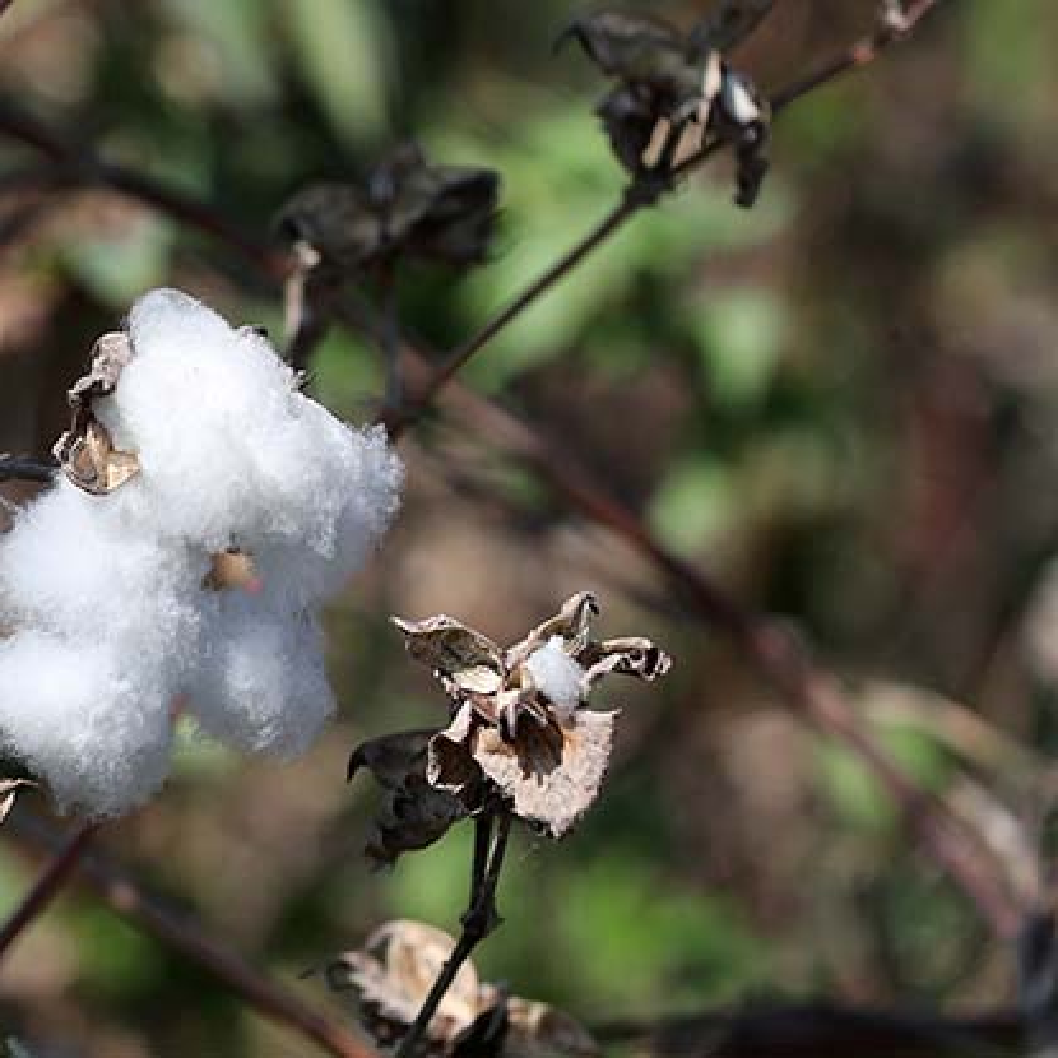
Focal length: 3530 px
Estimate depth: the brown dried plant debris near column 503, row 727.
around 54.7cm
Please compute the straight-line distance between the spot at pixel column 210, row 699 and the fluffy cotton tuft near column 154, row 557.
around 2.6cm
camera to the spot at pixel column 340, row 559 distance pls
around 56.1cm
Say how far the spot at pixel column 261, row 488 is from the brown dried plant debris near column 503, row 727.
around 5.3cm
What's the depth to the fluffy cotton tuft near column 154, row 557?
around 54.7cm
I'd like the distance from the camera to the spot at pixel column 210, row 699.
around 55.6cm
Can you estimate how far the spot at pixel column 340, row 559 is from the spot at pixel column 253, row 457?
around 3.0cm
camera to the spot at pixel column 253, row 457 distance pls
around 53.9cm
